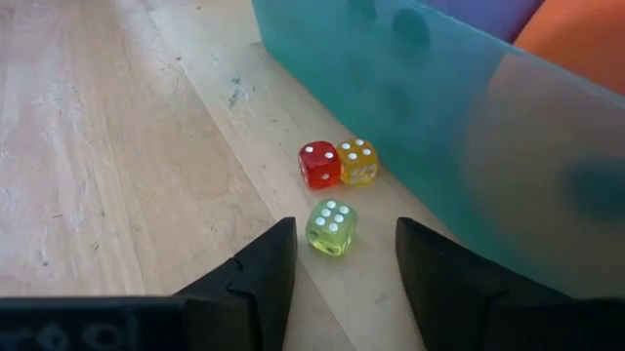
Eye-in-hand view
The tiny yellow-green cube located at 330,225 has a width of 0.017 metres.
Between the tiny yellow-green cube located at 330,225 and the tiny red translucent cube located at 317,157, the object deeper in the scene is the tiny red translucent cube.
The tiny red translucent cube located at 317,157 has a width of 0.015 metres.
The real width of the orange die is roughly 0.014 metres.
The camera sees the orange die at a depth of 0.130 metres.
